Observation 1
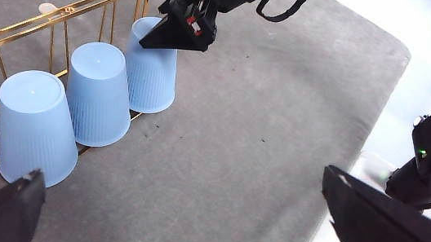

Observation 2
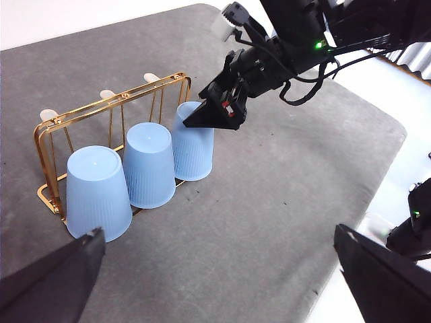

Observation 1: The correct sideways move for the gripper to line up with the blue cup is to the left.
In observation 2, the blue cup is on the left.
